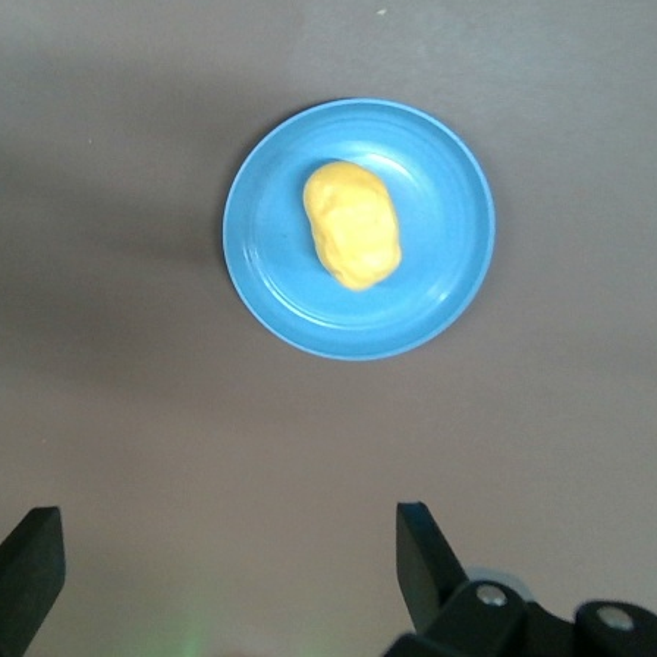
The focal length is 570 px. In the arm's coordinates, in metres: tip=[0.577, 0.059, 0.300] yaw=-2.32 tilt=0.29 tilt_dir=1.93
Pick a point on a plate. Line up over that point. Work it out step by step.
Plate: at (272, 233)
Where the gripper would land: (300, 244)
Error right in the picture: about -0.021 m
Error up in the picture: about 0.008 m
Picture right, in the arm's axes = (cos(yaw), sin(yaw)) = (cos(-2.32), sin(-2.32)) = (-0.681, -0.732)
Picture up, in the arm's axes = (-sin(yaw), cos(yaw)) = (0.732, -0.681)
Move = error right * picture right + error up * picture up = -0.021 * (-0.681, -0.732) + 0.008 * (0.732, -0.681) = (0.020, 0.010) m
Goal = tip + move = (0.577, 0.059) + (0.020, 0.010) = (0.597, 0.069) m
Length of the move = sqrt(0.020^2 + 0.010^2) = 0.022 m
Already lined up (within 0.02 m)? 0.022 >= 0.02, so no
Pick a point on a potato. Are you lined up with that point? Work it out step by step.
Potato: at (352, 223)
Where the gripper would land: (300, 244)
Error right in the picture: about 0.039 m
Error up in the picture: about 0.027 m
Picture right, in the arm's axes = (cos(yaw), sin(yaw)) = (cos(-2.32), sin(-2.32)) = (-0.681, -0.732)
Picture up, in the arm's axes = (-sin(yaw), cos(yaw)) = (0.732, -0.681)
Move = error right * picture right + error up * picture up = 0.039 * (-0.681, -0.732) + 0.027 * (0.732, -0.681) = (-0.007, -0.047) m
Goal = tip + move = (0.577, 0.059) + (-0.007, -0.047) = (0.570, 0.012) m
Length of the move = sqrt((-0.007)^2 + (-0.047)^2) = 0.048 m
Lined up (within 0.02 m)? 0.048 >= 0.02, so no
